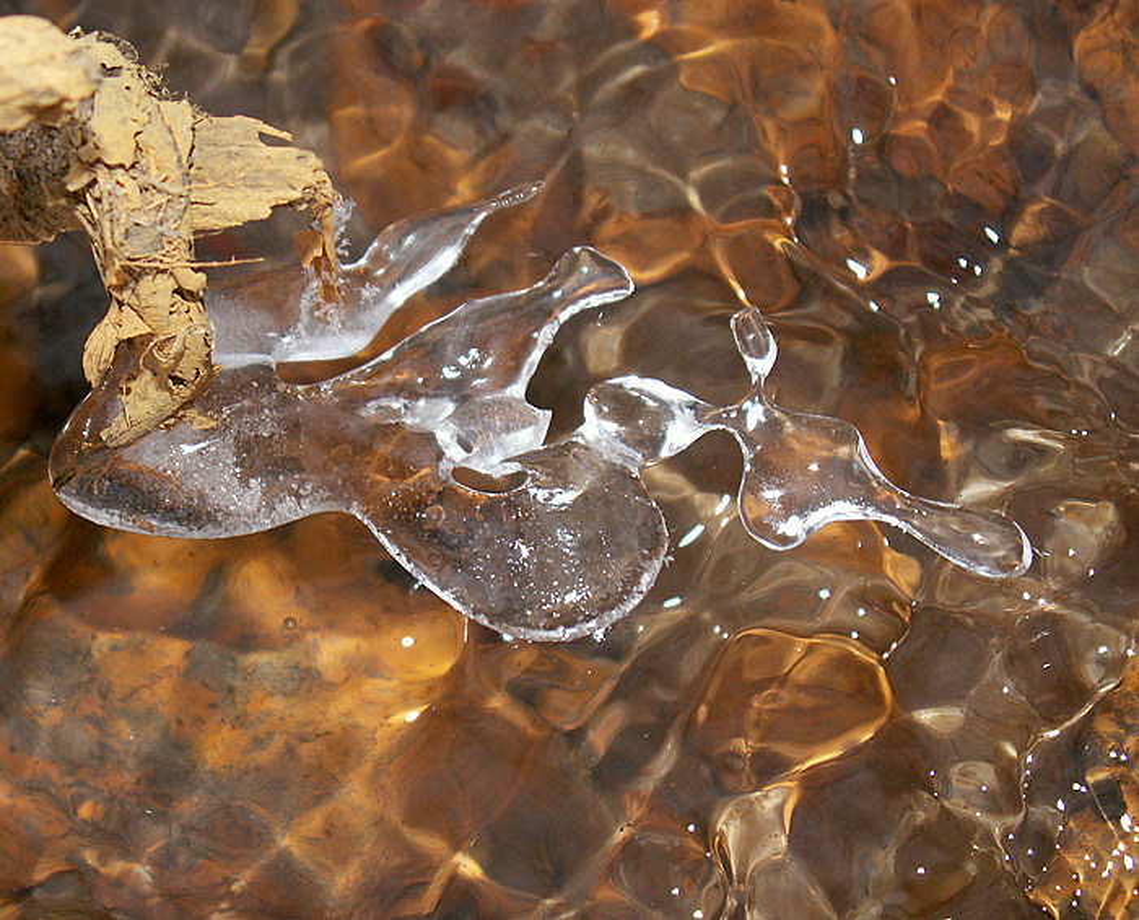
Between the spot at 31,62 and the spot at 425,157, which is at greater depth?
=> The spot at 425,157
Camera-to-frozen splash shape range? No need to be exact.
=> 37 cm
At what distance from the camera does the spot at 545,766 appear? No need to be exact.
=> 36 cm
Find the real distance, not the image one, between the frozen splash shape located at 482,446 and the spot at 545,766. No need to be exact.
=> 7 cm
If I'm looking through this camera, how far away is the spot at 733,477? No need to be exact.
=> 38 cm
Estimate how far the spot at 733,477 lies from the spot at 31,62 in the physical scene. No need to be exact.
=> 17 cm
